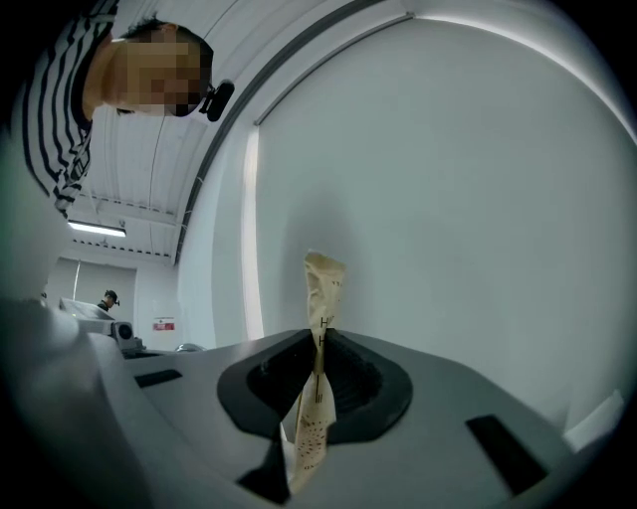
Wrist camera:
What depth would a depth sensor at the camera report for pixel x=187, y=298?
Answer: around 0.879 metres
how far is it pixel x=260, y=268 to pixel x=207, y=232
Answer: around 0.301 metres
Guess how far pixel x=255, y=318 is from the lens.
Answer: around 0.468 metres
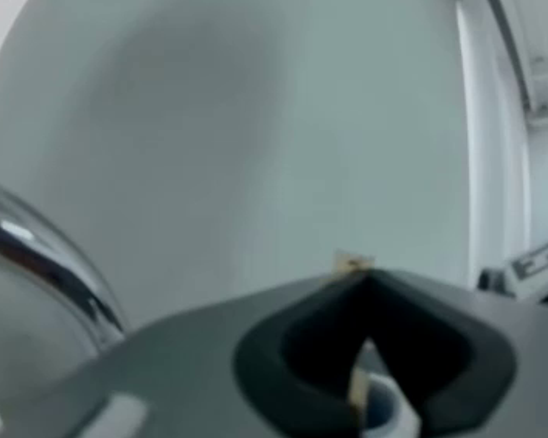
What depth would a depth sensor at the camera report for pixel x=163, y=115?
Answer: around 0.281 metres
how far is it pixel x=163, y=115 to pixel x=358, y=195
Answer: around 0.368 metres
Guess how far pixel x=486, y=23 is from the lens.
Answer: around 0.671 metres
